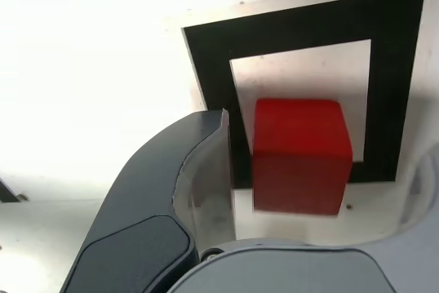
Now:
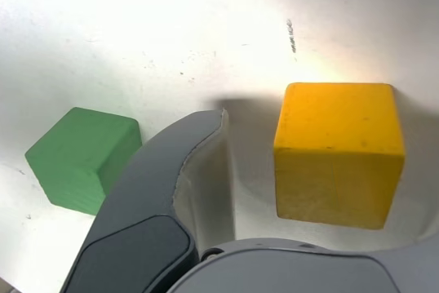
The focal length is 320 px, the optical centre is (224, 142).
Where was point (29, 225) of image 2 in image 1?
out of view
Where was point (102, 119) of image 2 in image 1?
hidden
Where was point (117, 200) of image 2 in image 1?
on the gripper
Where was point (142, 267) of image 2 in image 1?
on the gripper
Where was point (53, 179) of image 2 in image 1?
out of view
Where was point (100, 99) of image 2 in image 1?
hidden
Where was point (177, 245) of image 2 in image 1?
on the gripper
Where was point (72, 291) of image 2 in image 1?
on the gripper
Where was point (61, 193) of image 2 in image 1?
out of view
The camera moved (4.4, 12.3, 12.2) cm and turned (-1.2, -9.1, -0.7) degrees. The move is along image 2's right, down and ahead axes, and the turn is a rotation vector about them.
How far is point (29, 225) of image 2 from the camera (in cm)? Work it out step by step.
In image 1: out of view, so can't triangulate
Estimated depth ≈ 31.0 cm
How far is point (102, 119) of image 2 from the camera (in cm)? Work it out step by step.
In image 1: hidden, so can't triangulate
Estimated depth ≈ 17.1 cm
